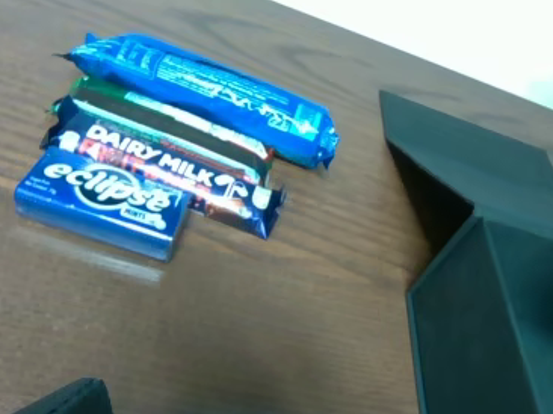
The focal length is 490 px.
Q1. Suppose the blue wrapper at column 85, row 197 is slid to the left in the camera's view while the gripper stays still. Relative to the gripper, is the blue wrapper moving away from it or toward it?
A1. Away from it

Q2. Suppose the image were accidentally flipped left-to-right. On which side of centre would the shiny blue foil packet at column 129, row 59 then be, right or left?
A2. Right

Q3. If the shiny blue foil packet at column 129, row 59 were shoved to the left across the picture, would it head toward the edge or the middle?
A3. The edge

